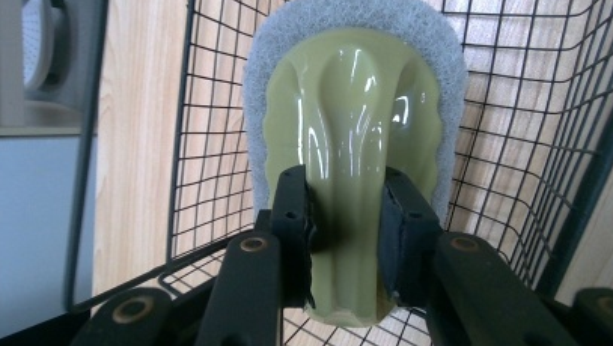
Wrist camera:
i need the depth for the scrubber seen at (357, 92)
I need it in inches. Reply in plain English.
The estimated depth of the scrubber seen at (357, 92) from the camera is 3.4 inches.
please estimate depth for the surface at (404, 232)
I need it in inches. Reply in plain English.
The surface at (404, 232) has a depth from the camera of 3.1 inches.
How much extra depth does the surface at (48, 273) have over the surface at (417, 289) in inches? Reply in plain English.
Relative to the camera, the surface at (48, 273) is deeper than the surface at (417, 289) by 43.5 inches.
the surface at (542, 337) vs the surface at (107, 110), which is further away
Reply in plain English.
Measured from the camera, the farther of the surface at (542, 337) and the surface at (107, 110) is the surface at (107, 110).
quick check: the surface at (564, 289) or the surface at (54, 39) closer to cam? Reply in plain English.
In this photo, of the surface at (564, 289) and the surface at (54, 39), the one closer to the camera is the surface at (564, 289).
